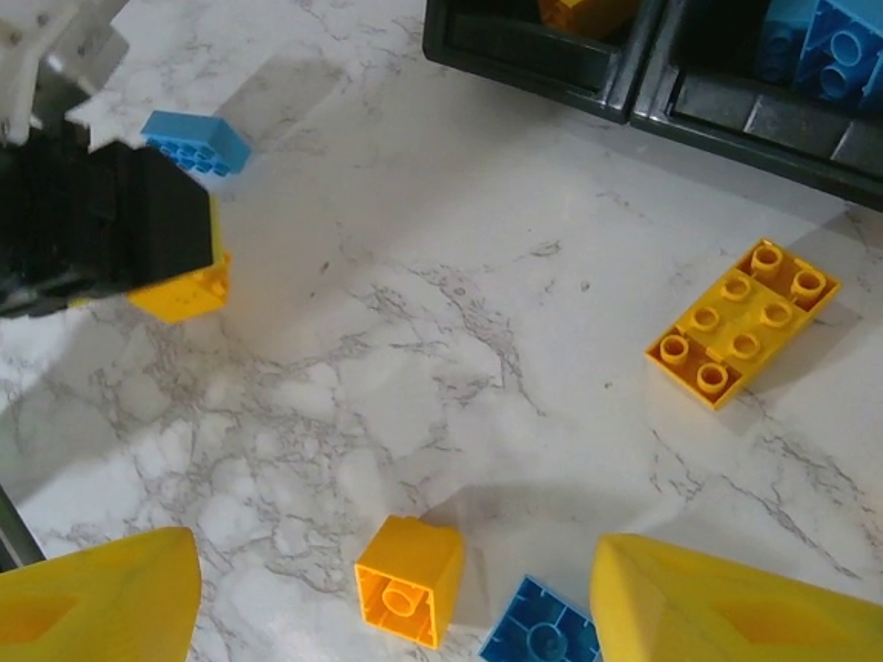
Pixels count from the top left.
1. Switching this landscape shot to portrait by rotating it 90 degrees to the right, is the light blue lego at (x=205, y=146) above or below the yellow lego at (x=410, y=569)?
above
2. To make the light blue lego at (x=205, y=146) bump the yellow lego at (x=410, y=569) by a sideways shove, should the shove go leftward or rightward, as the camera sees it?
rightward
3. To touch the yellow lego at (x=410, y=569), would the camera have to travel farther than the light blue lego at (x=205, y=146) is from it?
no
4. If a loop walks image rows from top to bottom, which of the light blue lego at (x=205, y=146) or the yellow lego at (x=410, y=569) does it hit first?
the light blue lego
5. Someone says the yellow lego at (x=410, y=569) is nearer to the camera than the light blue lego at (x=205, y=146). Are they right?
yes
